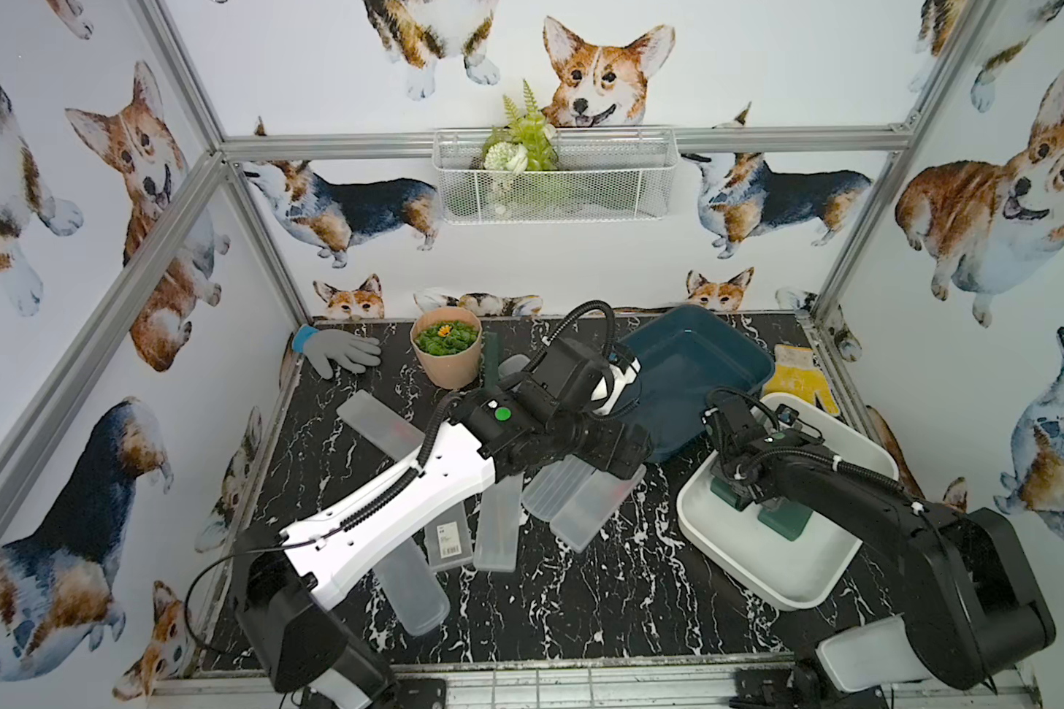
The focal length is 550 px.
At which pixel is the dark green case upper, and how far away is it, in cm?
(494, 329), 122.8 cm
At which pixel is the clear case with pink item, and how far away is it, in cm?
(395, 436), 102.5 cm
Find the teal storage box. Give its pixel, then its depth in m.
(712, 370), 1.077 m
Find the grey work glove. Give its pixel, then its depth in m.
(326, 347), 1.186 m
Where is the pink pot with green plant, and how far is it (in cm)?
(448, 341), 103.3 cm
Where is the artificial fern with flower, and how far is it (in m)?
(518, 158), 0.831 m
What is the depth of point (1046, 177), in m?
0.734
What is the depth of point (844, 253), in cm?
114.2
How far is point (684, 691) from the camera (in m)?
0.771
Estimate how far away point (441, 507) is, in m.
0.493
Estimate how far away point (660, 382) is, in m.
1.237
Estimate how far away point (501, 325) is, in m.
1.238
